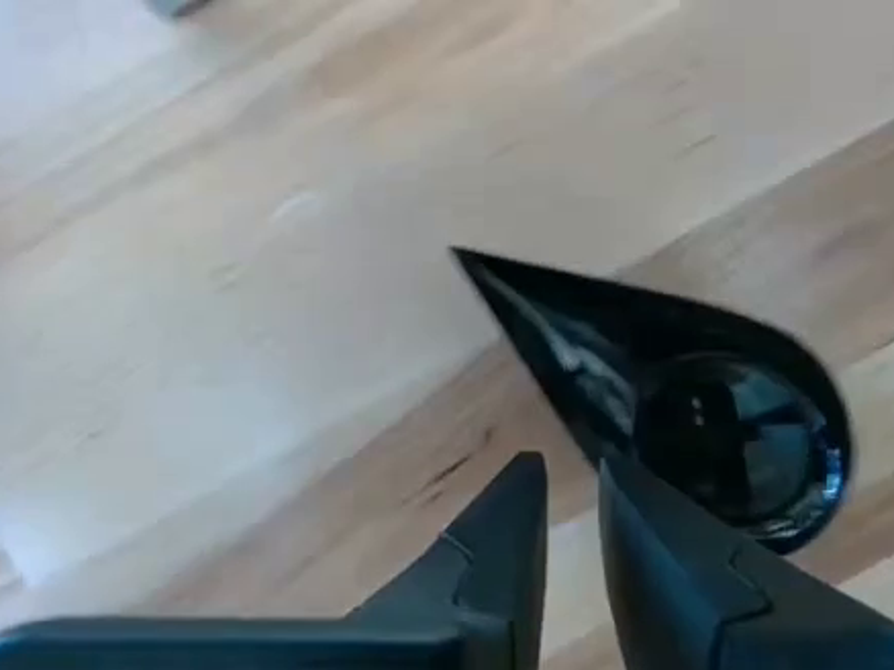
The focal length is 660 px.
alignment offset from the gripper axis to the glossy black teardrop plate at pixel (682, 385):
right 2 centimeters, up 1 centimeter
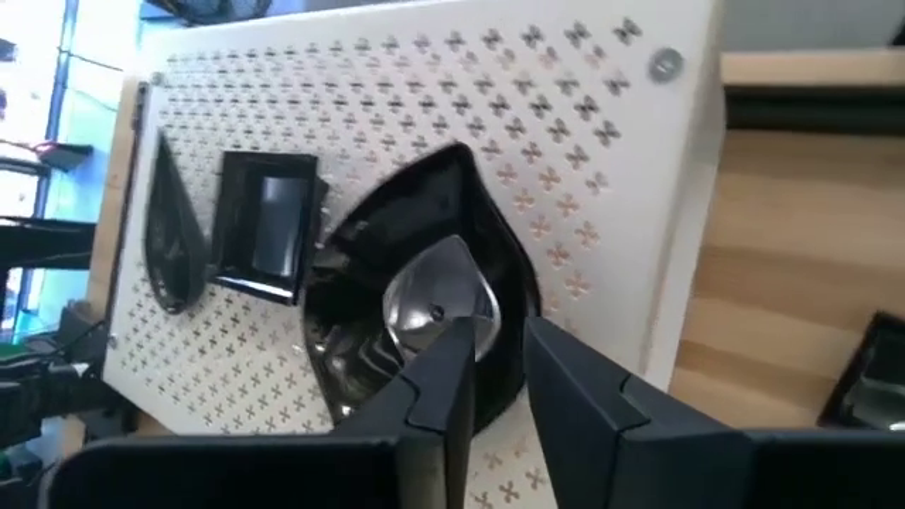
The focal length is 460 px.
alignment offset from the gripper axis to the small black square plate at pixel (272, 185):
left 9 centimeters, up 1 centimeter
